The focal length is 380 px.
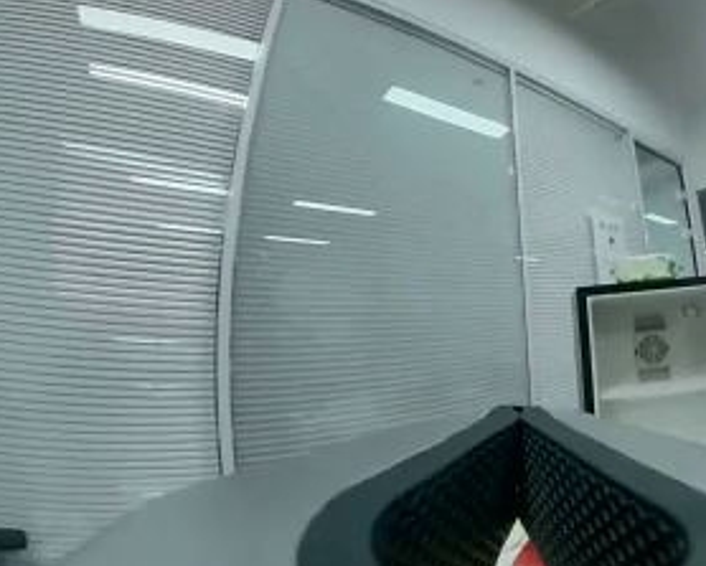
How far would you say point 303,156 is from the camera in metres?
1.25

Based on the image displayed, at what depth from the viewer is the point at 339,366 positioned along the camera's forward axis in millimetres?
1232

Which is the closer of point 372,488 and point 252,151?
point 372,488

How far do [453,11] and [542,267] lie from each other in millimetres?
1307

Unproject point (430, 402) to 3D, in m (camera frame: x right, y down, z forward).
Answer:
(0.246, 0.415, 1.315)

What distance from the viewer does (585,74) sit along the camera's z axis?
6.003 feet

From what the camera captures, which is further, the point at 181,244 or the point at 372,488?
the point at 181,244

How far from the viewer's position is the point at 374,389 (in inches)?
49.51

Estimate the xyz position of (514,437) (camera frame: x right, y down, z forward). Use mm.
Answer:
(41, 44, 98)

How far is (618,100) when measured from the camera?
75.92 inches

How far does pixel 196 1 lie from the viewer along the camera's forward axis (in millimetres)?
1151

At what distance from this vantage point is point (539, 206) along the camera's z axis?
1580 mm

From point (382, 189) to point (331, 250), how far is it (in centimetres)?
28.5

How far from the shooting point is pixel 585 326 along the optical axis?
74.2cm

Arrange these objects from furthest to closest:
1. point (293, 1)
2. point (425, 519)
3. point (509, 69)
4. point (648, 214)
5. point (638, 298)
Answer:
point (648, 214) → point (509, 69) → point (293, 1) → point (638, 298) → point (425, 519)

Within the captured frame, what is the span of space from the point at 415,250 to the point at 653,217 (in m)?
1.98

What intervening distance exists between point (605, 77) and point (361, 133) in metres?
1.88

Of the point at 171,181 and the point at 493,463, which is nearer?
the point at 493,463

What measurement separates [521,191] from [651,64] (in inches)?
88.89

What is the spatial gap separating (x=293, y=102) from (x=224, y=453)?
41.86 inches

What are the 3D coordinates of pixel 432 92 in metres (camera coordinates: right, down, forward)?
(0.286, -0.779, 1.443)

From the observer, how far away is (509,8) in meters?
1.66

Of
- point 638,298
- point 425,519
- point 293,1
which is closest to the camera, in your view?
point 425,519
